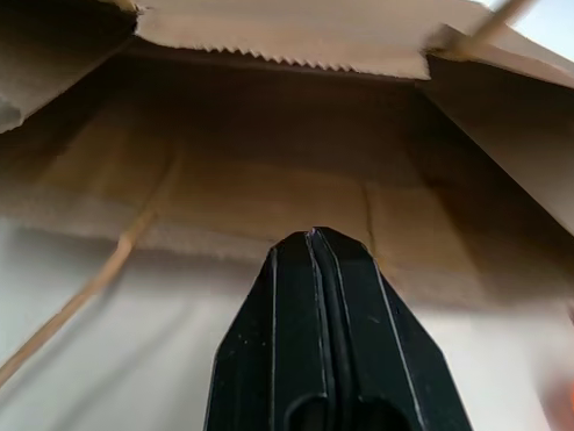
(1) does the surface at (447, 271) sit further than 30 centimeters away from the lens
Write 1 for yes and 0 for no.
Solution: 0
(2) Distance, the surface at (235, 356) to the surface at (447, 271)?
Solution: 10.1 centimeters
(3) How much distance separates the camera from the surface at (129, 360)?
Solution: Looks like 12.2 centimeters.
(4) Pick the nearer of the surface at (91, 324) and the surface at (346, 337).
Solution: That's the surface at (346, 337).
